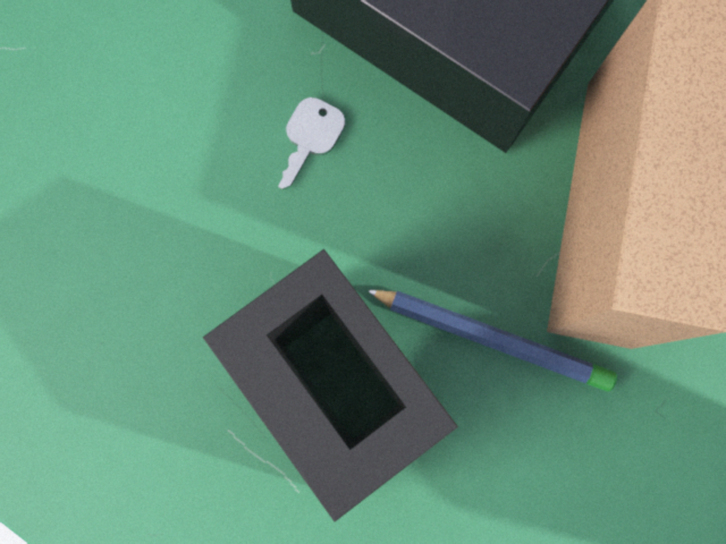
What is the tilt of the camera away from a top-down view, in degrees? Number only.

9

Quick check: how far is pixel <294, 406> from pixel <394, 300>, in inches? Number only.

3.2

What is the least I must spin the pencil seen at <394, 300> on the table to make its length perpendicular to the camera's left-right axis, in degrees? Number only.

68

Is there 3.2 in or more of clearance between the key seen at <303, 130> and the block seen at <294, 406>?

no

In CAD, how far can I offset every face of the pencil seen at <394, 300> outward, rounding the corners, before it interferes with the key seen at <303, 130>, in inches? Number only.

2.3

